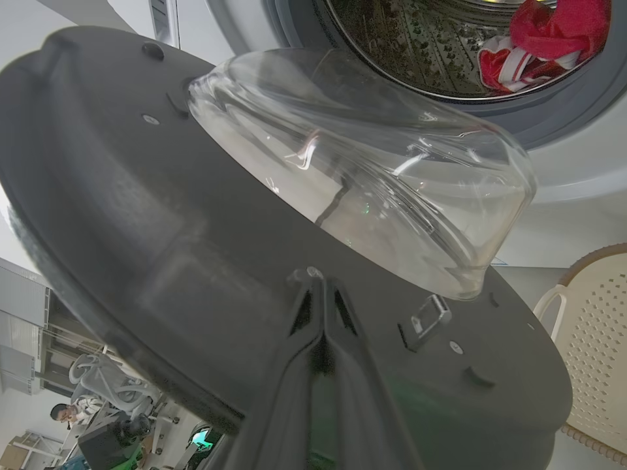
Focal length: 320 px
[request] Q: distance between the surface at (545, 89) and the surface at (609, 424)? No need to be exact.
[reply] 0.41 metres
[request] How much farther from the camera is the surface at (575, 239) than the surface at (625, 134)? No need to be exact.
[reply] 0.17 metres
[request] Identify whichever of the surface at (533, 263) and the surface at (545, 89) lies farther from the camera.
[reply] the surface at (533, 263)
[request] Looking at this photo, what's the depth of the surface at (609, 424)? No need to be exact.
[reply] 0.37 metres
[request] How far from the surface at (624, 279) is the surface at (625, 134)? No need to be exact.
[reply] 0.22 metres
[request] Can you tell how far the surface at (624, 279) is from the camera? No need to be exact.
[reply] 0.39 metres
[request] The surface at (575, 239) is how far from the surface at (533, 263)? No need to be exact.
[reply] 0.16 metres
